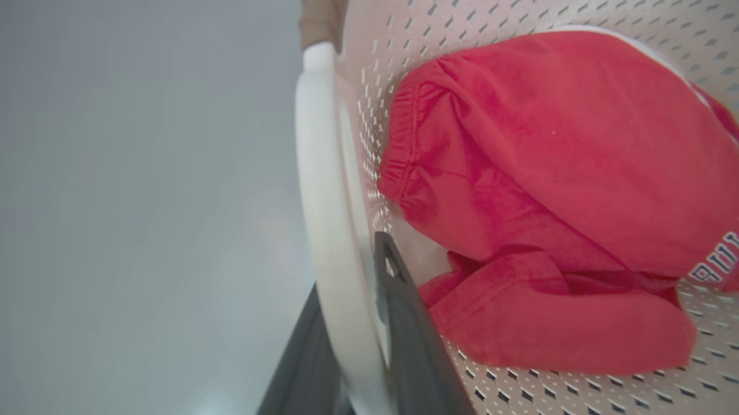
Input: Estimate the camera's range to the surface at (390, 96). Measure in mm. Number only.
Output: 169
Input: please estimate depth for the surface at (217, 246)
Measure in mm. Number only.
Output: 236
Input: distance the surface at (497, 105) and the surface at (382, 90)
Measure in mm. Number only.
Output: 65
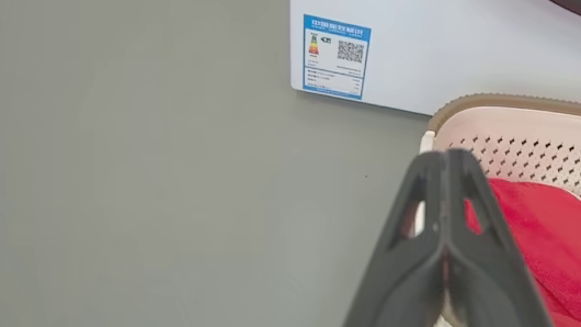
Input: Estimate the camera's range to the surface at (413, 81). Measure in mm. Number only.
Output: 632
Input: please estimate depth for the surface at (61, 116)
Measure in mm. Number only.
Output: 705
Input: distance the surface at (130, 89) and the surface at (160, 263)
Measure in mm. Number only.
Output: 241
